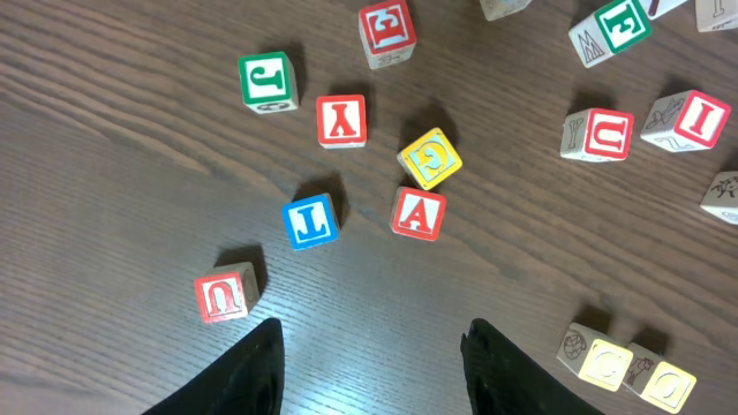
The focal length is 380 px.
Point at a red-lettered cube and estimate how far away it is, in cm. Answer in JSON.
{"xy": [341, 108], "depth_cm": 23.4}
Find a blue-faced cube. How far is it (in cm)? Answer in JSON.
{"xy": [308, 213], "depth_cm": 23.9}
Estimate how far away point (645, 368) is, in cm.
26.0
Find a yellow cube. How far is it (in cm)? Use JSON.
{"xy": [429, 159], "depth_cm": 23.9}
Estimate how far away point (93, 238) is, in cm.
26.6
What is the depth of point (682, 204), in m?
0.28
